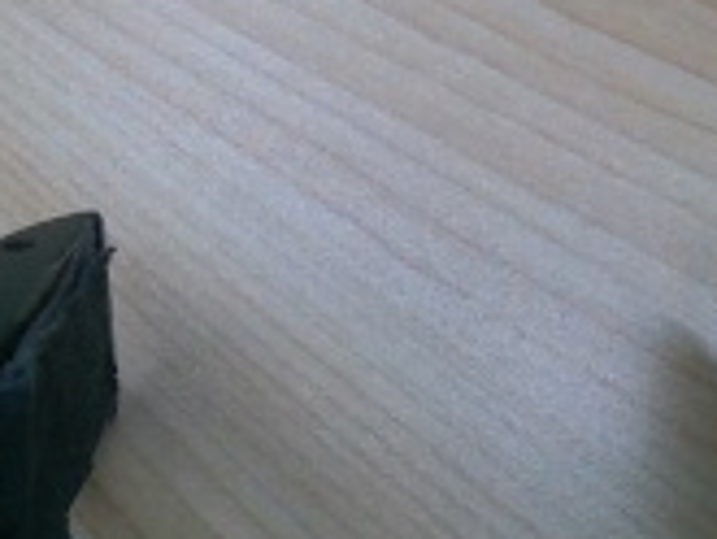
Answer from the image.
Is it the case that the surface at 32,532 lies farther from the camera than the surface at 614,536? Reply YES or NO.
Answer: NO
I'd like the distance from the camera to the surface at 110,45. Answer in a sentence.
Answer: From where the picture was taken, the surface at 110,45 is about 128 mm away.
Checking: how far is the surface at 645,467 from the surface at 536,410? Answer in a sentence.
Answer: In the real scene, the surface at 645,467 and the surface at 536,410 are separated by 13 mm, point to point.
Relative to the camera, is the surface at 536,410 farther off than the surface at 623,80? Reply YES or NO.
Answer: NO
